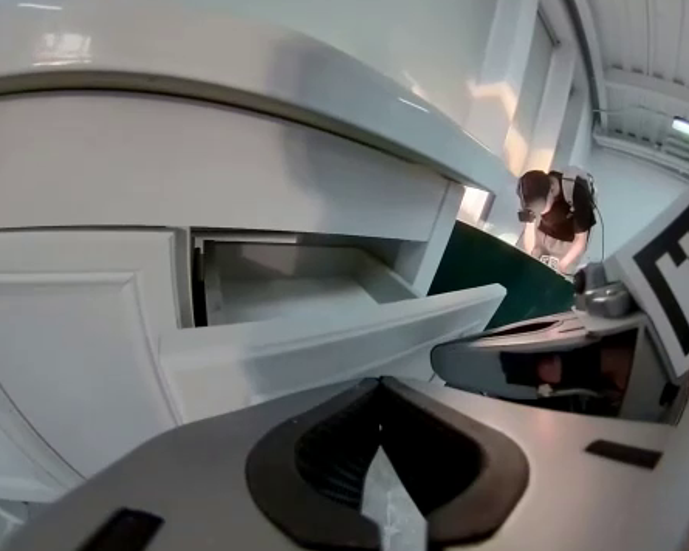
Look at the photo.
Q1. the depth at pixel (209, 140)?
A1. 13.8 centimeters

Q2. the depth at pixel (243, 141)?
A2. 14.9 centimeters

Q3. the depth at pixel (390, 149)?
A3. 19.8 centimeters

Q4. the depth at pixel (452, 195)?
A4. 28.6 centimeters

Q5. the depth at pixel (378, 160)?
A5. 21.1 centimeters

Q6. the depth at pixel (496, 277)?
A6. 41.7 centimeters

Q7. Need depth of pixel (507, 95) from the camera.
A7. 84.2 centimeters

